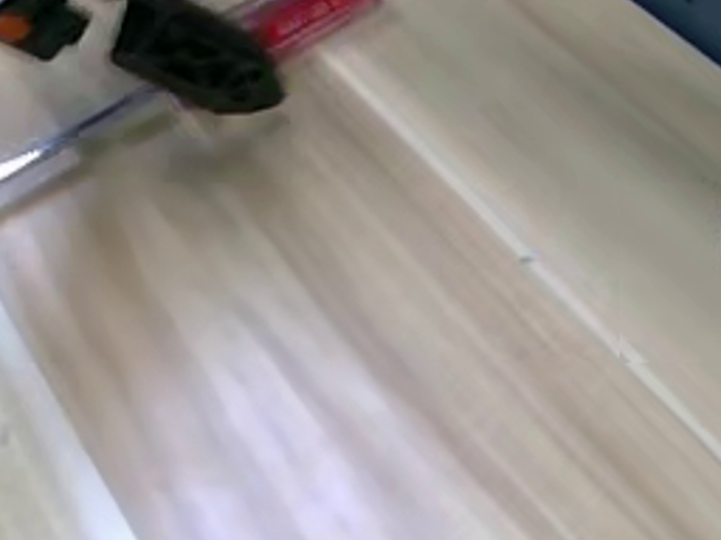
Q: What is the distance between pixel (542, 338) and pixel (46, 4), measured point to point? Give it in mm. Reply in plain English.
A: Pixel (542, 338) and pixel (46, 4) sit about 169 millimetres from each other.
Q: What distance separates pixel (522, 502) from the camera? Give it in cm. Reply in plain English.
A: From the viewpoint of this photo, pixel (522, 502) is 29.4 centimetres away.
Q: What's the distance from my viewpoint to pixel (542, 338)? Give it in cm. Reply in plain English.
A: From where the picture was taken, pixel (542, 338) is about 31.8 centimetres away.
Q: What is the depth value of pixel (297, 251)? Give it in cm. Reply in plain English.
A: Seen from the camera, pixel (297, 251) lies at a depth of 33.8 centimetres.
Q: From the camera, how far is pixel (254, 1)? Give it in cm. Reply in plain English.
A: The camera sees pixel (254, 1) at a depth of 37.8 centimetres.
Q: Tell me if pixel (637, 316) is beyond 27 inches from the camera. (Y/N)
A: N
